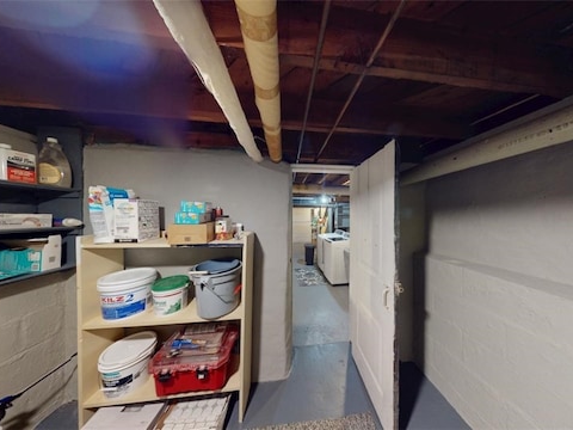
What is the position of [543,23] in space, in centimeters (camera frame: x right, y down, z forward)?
(90, -67, 67)

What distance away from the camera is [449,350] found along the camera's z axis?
1432 millimetres

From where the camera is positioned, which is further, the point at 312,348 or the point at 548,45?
the point at 312,348

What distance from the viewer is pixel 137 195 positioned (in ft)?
5.46

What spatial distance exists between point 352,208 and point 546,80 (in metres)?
1.35

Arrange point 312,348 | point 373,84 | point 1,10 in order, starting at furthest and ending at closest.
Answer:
point 312,348, point 373,84, point 1,10

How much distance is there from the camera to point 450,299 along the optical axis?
55.4 inches

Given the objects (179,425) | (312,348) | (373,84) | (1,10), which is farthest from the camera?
(312,348)

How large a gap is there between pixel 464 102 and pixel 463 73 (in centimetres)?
55

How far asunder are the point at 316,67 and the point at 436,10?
1.43 feet

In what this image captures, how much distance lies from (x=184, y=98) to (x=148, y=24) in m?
0.53

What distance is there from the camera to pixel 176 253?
5.55 ft

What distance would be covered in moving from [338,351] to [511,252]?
5.33 ft

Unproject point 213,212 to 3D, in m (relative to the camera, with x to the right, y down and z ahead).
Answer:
(-0.49, -0.02, 1.58)

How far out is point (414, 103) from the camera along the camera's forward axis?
1.23m

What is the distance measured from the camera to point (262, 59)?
0.55 meters

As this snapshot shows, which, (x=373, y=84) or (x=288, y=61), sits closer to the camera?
(x=288, y=61)

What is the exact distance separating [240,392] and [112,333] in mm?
903

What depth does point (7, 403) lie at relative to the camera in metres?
1.29

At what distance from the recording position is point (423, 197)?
1.78 meters

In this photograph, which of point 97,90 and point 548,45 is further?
point 97,90

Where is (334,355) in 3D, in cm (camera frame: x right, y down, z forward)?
(47, 130, 199)

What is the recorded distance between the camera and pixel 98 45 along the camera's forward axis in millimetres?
968
